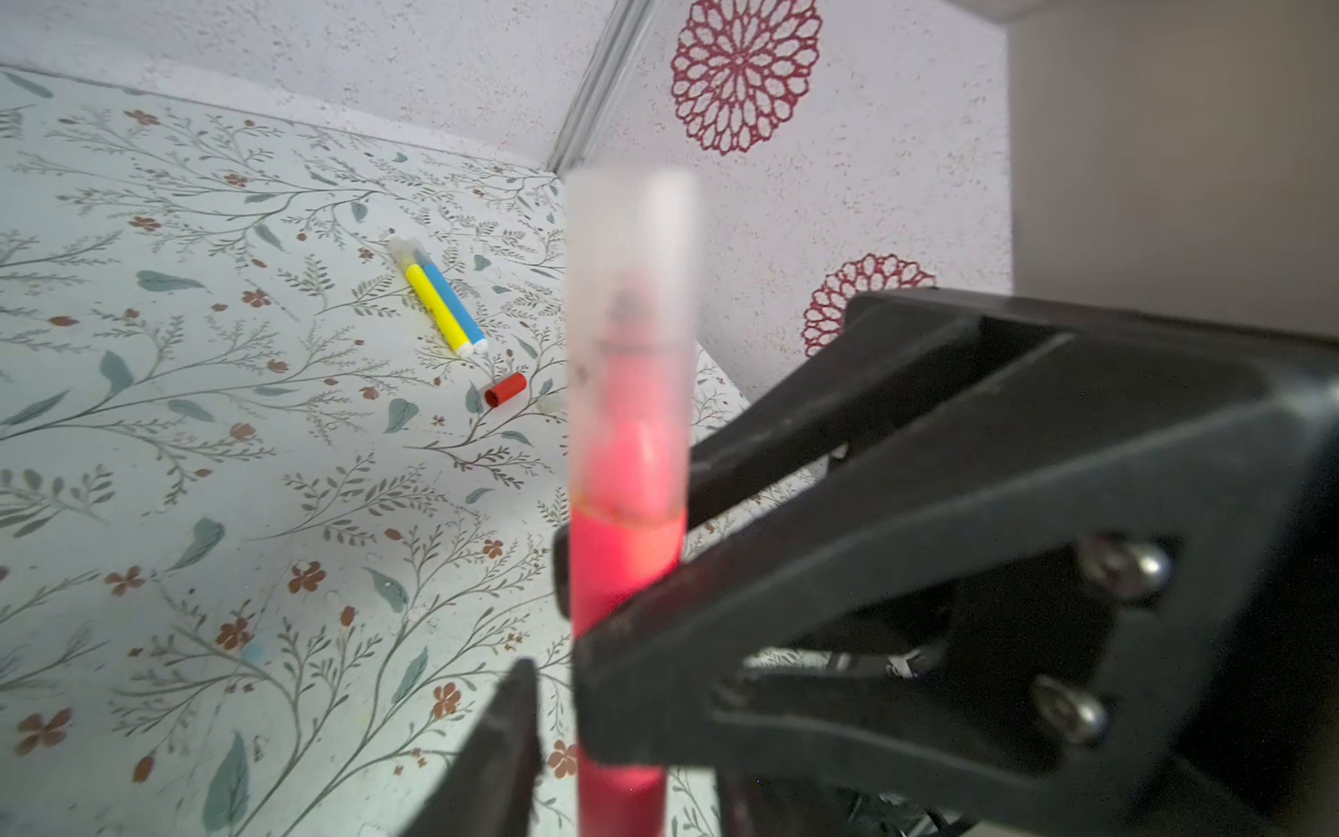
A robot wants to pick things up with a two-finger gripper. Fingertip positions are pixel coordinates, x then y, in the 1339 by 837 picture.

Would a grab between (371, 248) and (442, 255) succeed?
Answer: No

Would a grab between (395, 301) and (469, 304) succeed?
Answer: Yes

